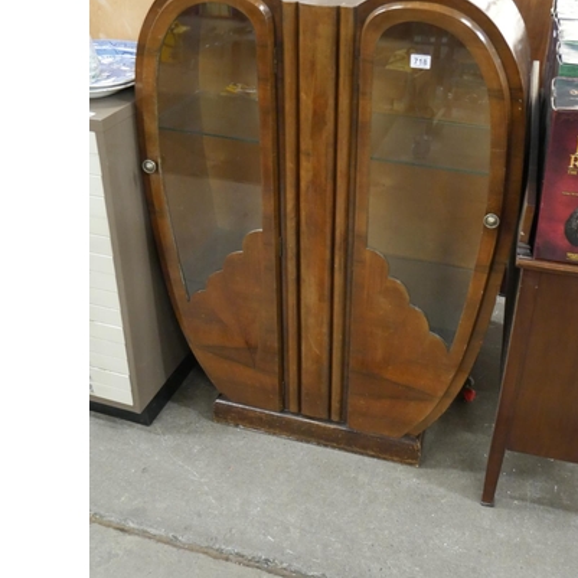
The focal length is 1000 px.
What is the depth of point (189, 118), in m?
2.385
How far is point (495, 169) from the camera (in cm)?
216.3
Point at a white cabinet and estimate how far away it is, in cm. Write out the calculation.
Pixel: (127, 277)
Endpoints: (107, 98), (141, 421)
Apparent size = sqrt((141 - 107)**2 + (421 - 98)**2) = 325 px
Physical size ~ 80.3 cm
Depth = focal length * physical size / apparent size = 1000 * 80.3 / 325 = 247.1 cm
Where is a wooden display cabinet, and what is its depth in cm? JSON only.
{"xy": [332, 189], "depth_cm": 230.7}
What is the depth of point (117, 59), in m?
2.495
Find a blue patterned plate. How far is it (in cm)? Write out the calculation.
Pixel: (114, 67)
Endpoints: (103, 97), (123, 41)
Apparent size = sqrt((123 - 103)**2 + (97 - 41)**2) = 59 px
Physical size ~ 14.6 cm
Depth = focal length * physical size / apparent size = 1000 * 14.6 / 59 = 247.5 cm
